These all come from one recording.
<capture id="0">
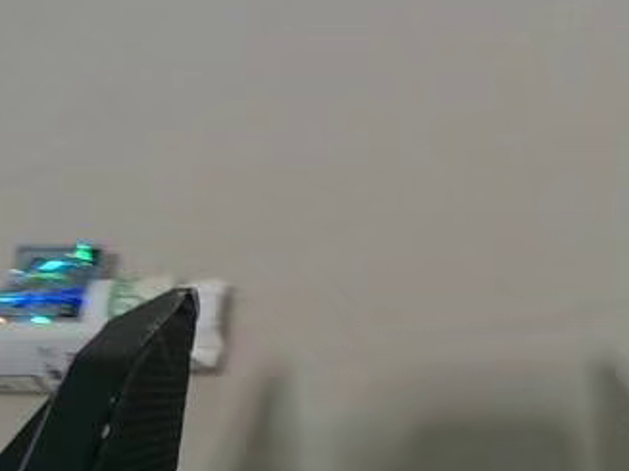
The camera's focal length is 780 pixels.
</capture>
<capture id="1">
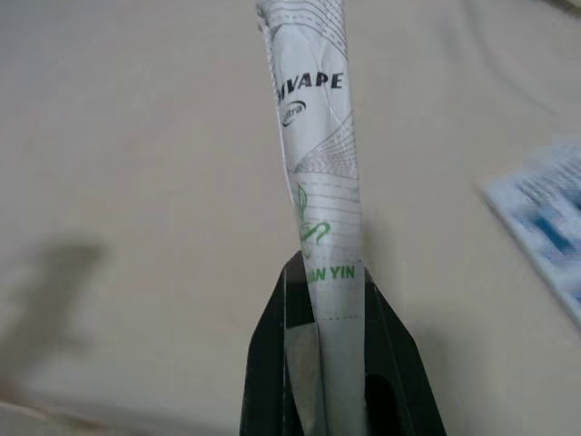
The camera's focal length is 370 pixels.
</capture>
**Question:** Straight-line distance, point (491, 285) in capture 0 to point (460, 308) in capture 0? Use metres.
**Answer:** I get 0.009 metres.

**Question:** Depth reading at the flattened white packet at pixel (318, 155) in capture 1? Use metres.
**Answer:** Around 0.072 metres.

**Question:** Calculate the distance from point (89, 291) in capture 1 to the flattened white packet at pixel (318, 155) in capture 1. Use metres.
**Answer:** It's about 0.353 metres.

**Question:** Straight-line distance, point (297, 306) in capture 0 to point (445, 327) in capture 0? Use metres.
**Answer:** Looks like 0.035 metres.

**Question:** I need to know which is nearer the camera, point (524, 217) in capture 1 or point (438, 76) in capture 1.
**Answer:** Closer: point (524, 217) in capture 1

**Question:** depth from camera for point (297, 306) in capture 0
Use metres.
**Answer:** Its depth is about 0.183 metres.

